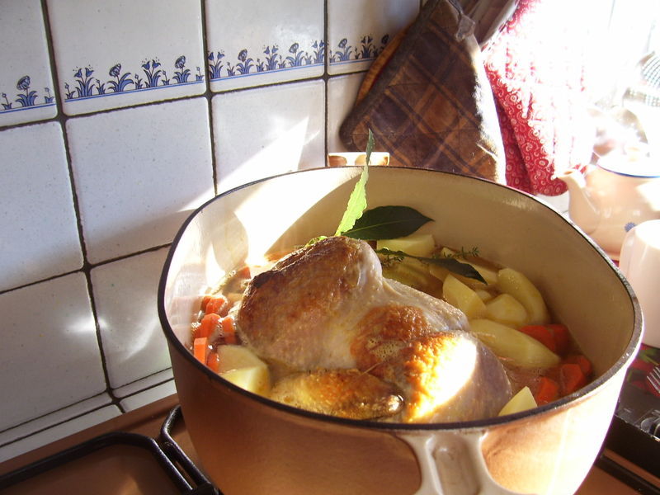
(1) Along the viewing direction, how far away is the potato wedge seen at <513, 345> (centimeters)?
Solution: 67.8 centimeters
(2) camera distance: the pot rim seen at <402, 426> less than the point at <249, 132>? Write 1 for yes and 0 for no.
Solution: 1
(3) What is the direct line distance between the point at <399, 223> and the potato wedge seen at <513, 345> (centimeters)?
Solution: 15.2 centimeters
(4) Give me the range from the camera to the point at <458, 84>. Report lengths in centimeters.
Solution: 86.3 centimeters
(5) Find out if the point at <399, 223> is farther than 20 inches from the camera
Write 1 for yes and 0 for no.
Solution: 1
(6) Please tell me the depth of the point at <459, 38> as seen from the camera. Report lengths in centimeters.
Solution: 84.7 centimeters
